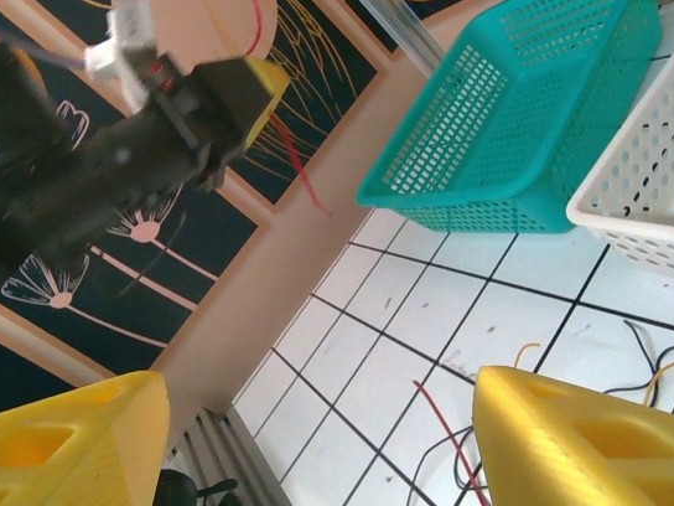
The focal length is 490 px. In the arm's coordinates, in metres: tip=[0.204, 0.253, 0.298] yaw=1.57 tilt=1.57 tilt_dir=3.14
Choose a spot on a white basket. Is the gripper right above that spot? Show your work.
White basket: at (641, 199)
Spot straight below the gripper: below the image
Offset right in the image ≈ 0.123 m
Offset up in the image ≈ 0.282 m
Image right, in the arm's axes = (cos(yaw), sin(yaw)) = (cos(1.57), sin(1.57)) = (0.001, 1.000)
Image up, in the arm's axes = (-sin(yaw), cos(yaw)) = (-1.000, 0.001)
Move = offset right × image right + offset up × image up = 0.123 × (0.001, 1.000) + 0.282 × (-1.000, 0.001) = (-0.282, 0.123) m
Target = tip + move = (0.204, 0.253) + (-0.282, 0.123) = (-0.078, 0.376) m
Distance to move = √((-0.282)² + 0.123²) = 0.308 m
Lined up (within 0.02 m)? 0.308 ≥ 0.02, so no
